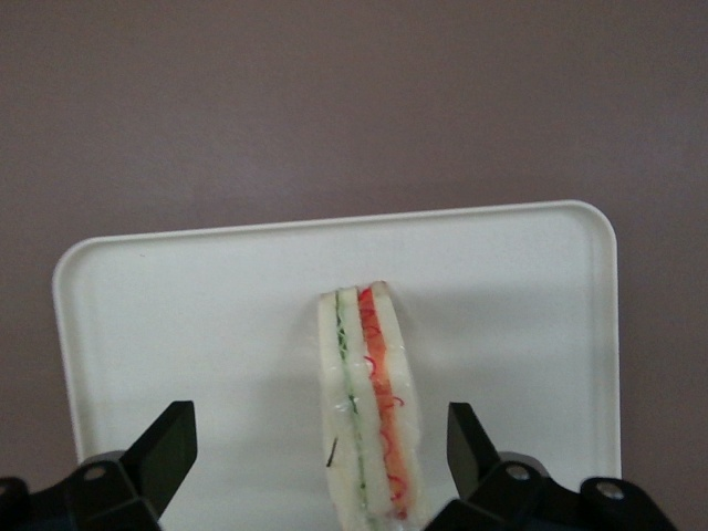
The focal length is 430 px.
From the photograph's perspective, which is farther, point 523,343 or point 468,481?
point 523,343

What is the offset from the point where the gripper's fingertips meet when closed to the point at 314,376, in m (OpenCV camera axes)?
(-0.018, 0.022, 0.139)

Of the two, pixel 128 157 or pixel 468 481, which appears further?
pixel 128 157

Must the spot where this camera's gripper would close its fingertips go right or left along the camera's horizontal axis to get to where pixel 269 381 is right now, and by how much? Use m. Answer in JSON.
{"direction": "left", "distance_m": 0.049}

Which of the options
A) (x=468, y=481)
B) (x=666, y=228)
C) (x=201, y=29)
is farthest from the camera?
(x=666, y=228)

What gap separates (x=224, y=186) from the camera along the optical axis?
11.45 inches

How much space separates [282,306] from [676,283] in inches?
11.16

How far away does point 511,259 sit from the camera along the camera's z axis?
0.988ft

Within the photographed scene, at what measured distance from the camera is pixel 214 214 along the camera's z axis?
0.292 meters

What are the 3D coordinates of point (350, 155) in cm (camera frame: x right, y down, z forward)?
(-0.5, -7.9, 29.2)

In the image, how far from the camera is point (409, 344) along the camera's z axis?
304 millimetres

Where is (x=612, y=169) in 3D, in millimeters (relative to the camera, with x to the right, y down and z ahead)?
(180, -71, 300)

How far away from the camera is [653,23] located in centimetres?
29.3

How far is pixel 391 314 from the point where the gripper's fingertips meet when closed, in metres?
0.118

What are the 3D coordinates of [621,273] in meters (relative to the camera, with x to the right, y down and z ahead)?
(0.190, 0.002, 0.306)

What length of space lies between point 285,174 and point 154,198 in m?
0.091

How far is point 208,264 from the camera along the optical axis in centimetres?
29.3

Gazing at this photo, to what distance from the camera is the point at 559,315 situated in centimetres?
30.6

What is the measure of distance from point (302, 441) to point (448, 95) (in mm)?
263

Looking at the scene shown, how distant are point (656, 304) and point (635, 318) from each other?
0.059ft

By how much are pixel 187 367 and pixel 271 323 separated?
0.218 ft

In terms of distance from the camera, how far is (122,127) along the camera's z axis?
28.5 centimetres

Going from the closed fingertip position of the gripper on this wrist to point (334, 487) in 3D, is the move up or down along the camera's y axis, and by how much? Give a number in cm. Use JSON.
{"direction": "down", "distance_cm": 6.8}

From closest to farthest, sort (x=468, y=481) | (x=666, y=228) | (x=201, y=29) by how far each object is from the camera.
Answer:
1. (x=468, y=481)
2. (x=201, y=29)
3. (x=666, y=228)

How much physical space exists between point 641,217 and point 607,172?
41mm

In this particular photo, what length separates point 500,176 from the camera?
0.975 feet

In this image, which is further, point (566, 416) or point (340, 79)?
point (566, 416)
